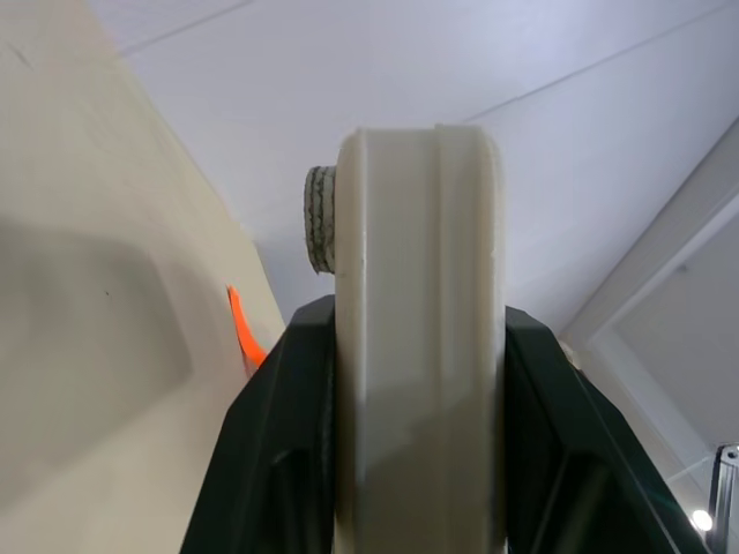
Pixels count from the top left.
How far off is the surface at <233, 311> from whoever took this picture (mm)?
372 millimeters.
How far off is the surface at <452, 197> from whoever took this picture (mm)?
73 millimeters.
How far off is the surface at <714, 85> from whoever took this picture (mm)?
850 millimeters.
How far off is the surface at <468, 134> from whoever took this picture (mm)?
76 millimeters.
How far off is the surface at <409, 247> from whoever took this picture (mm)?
72 millimeters.
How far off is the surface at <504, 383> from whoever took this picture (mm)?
70 millimeters.
